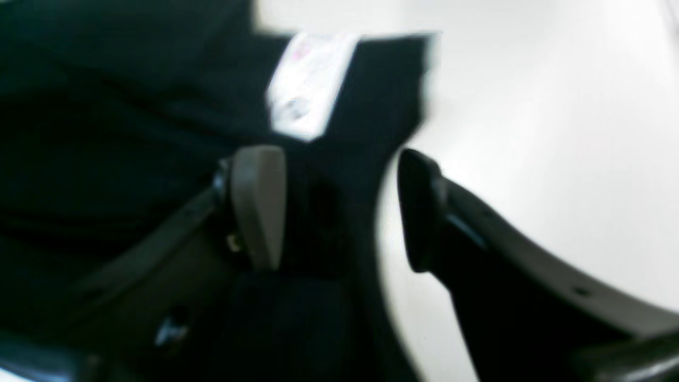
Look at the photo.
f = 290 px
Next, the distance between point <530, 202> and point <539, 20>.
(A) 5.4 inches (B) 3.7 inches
(A) 5.4 inches

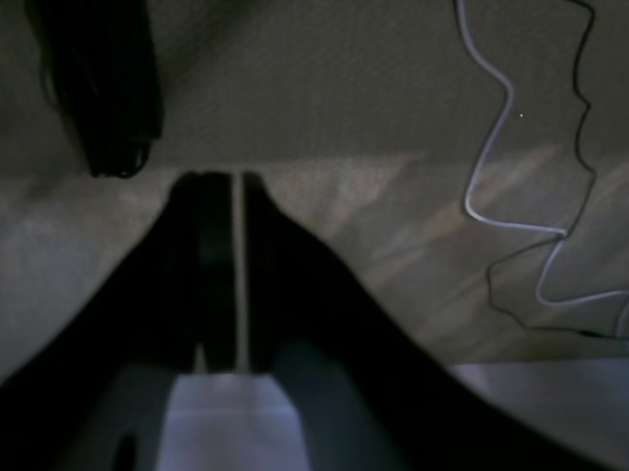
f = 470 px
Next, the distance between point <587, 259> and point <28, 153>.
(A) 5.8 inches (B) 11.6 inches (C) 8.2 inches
(B) 11.6 inches

